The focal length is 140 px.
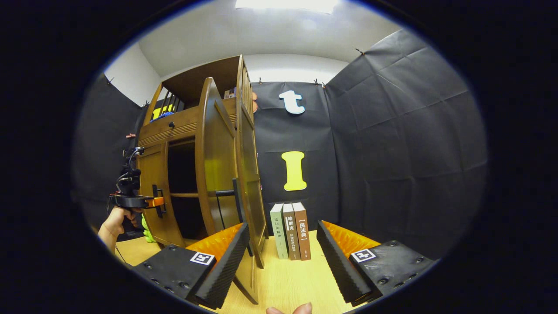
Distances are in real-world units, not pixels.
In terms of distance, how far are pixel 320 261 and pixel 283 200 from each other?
595 mm

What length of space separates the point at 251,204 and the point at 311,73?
5.405 feet

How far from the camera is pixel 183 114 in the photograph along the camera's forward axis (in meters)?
0.456

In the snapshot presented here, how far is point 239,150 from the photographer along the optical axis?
1.437 ft

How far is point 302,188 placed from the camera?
1004mm

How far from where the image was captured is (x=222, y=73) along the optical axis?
655 mm

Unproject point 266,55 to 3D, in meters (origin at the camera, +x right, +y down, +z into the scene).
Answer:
(-0.188, -1.615, 1.375)

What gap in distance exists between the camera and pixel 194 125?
0.447 metres

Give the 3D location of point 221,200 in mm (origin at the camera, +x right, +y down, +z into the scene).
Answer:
(-83, 65, 178)

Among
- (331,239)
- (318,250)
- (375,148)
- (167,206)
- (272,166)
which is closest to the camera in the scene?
(331,239)

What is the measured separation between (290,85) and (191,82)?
2.945 feet

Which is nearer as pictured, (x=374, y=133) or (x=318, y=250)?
(x=318, y=250)

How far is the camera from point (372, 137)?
27.94 inches

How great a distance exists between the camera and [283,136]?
105.4 cm

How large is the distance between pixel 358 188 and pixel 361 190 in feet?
0.091

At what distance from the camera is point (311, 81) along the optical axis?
4.152 feet

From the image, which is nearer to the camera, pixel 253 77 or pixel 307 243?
pixel 307 243

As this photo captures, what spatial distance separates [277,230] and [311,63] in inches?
79.69

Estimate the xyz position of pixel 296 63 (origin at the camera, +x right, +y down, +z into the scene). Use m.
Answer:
(0.210, -1.389, 1.359)

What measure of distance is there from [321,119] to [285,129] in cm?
34.6

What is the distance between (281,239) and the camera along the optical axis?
484 mm

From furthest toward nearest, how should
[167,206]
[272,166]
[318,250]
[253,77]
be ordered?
[253,77] > [272,166] > [318,250] > [167,206]

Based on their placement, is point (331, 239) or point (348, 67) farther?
point (348, 67)
